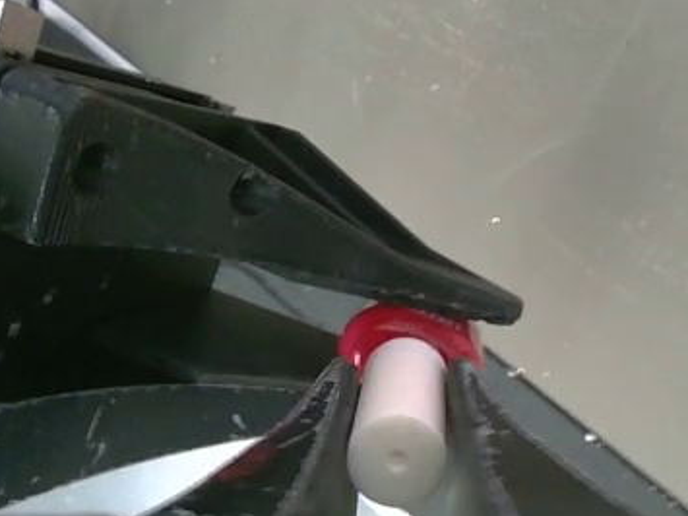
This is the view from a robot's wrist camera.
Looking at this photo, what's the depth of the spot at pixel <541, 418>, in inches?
15.8in.

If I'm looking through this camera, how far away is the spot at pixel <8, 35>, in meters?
0.118m.

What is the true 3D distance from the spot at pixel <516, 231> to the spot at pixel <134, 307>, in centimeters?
26.8cm.

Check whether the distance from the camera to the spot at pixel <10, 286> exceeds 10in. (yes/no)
No.

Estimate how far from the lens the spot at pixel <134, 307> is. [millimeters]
170mm.

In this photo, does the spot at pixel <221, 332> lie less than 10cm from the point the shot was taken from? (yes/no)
No.

